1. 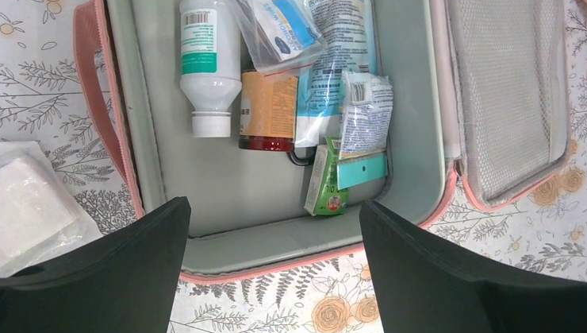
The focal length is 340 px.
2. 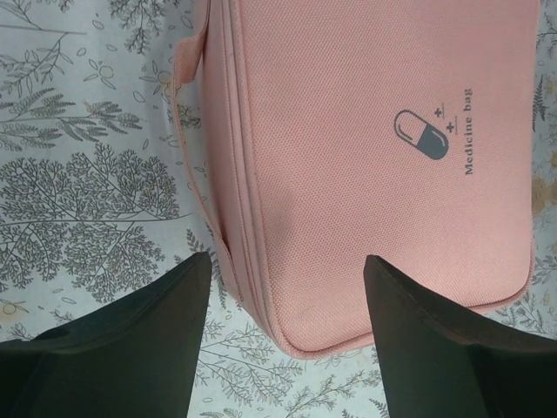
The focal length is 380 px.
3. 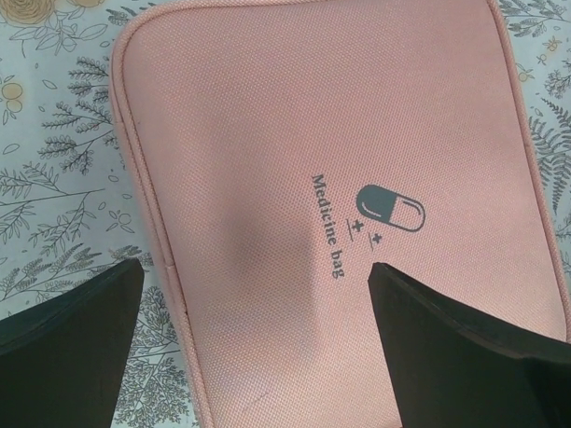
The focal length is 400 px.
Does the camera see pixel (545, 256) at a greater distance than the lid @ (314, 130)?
Yes.
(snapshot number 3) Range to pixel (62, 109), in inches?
10.5
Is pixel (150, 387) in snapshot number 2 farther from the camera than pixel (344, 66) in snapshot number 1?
No.
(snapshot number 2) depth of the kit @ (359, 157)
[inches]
8.0
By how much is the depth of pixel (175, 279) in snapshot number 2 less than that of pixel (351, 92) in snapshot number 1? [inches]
6.2
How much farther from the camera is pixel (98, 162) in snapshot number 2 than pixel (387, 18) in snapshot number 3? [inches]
1.6
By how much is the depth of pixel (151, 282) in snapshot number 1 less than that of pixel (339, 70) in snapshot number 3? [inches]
3.9
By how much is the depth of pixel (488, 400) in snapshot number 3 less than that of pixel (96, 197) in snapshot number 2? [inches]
7.1
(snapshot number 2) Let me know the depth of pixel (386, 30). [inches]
7.9
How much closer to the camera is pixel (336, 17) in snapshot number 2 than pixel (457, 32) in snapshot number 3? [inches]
1.2
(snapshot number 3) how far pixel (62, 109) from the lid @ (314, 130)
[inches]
7.2
